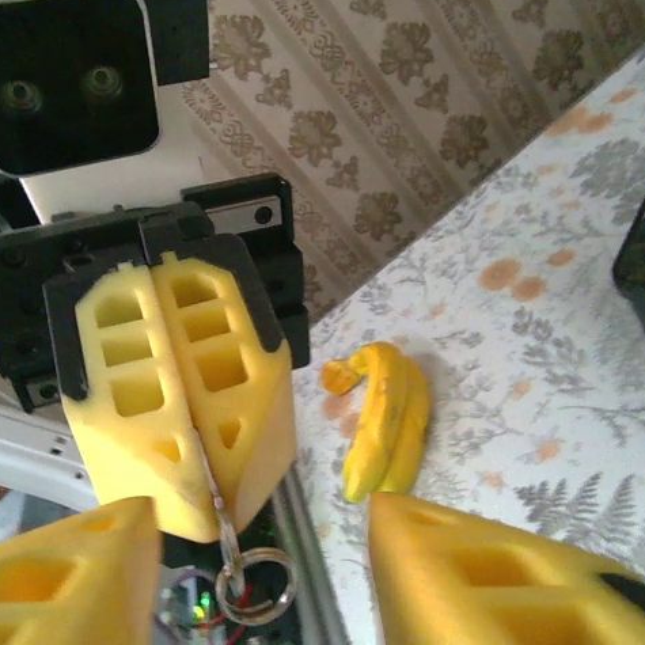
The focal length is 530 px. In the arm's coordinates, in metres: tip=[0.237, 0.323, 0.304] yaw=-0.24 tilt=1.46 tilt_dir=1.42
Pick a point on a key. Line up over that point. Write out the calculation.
Key: pixel (228, 539)
Spot straight below the gripper: below the image
Gap right in the image ~ -0.013 m
Gap up in the image ~ 0.005 m
Image right, in the arm's axes = (cos(yaw), sin(yaw)) = (cos(-0.24), sin(-0.24)) = (0.971, -0.238)
Image up, in the arm's axes = (-sin(yaw), cos(yaw)) = (0.238, 0.971)
Move = gap right * image right + gap up * image up = -0.013 * (0.971, -0.238) + 0.005 * (0.238, 0.971) = (-0.011, 0.008) m
Goal = tip + move = (0.237, 0.323) + (-0.011, 0.008) = (0.226, 0.331) m
Distance to move = sqrt((-0.011)**2 + 0.008**2) = 0.014 m
Lined up already (within 0.02 m)? 0.014 < 0.02, so yes
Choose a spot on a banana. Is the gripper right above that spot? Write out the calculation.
Banana: pixel (382, 416)
Spot straight below the gripper: below the image
Gap right in the image ~ -0.058 m
Gap up in the image ~ 0.247 m
Image right, in the arm's axes = (cos(yaw), sin(yaw)) = (cos(-0.24), sin(-0.24)) = (0.971, -0.238)
Image up, in the arm's axes = (-sin(yaw), cos(yaw)) = (0.238, 0.971)
Move = gap right * image right + gap up * image up = -0.058 * (0.971, -0.238) + 0.247 * (0.238, 0.971) = (0.002, 0.254) m
Goal = tip + move = (0.237, 0.323) + (0.002, 0.254) = (0.239, 0.577) m
Distance to move = sqrt(0.002**2 + 0.254**2) = 0.254 m
Lined up (within 0.02 m)? 0.254 >= 0.02, so no
